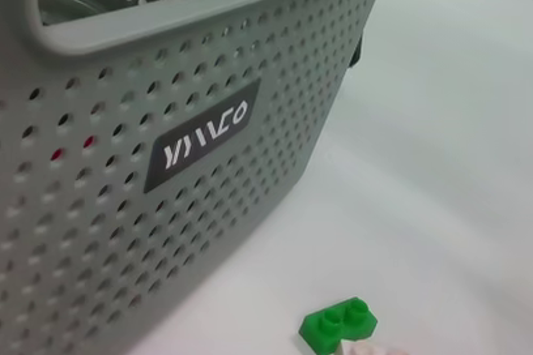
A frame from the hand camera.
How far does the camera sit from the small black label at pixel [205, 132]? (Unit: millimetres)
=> 255 mm.
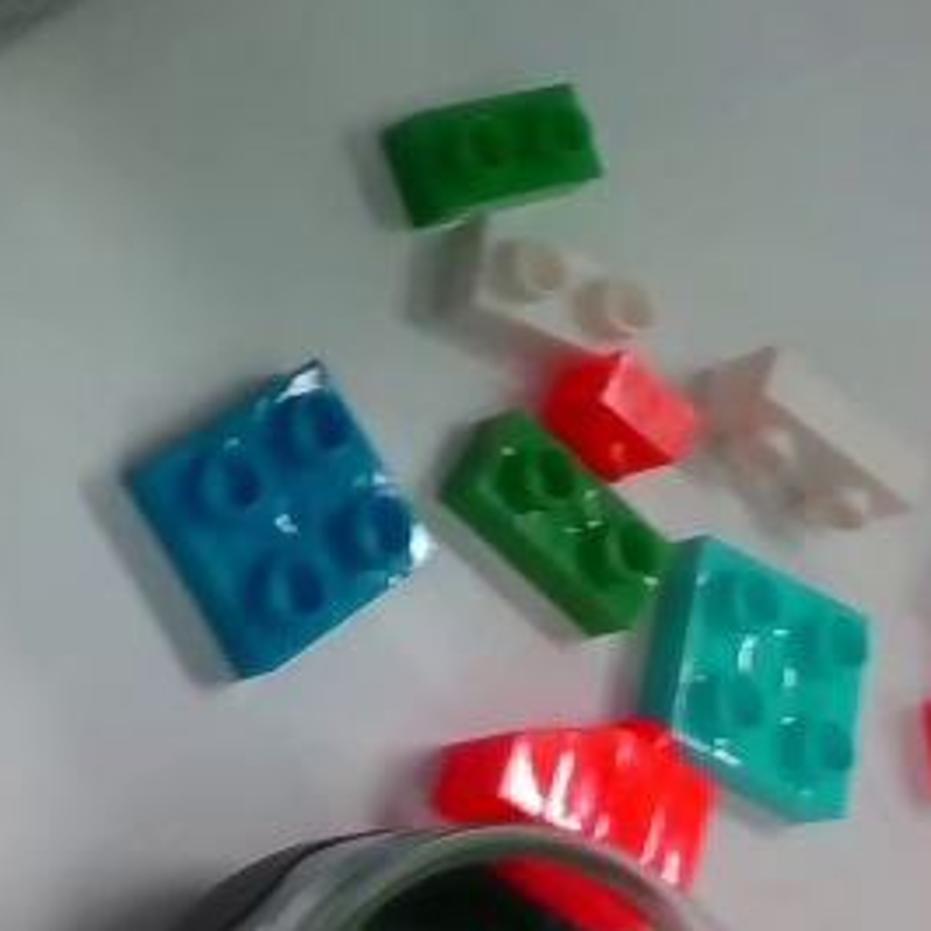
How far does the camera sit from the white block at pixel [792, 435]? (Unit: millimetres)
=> 318 mm.
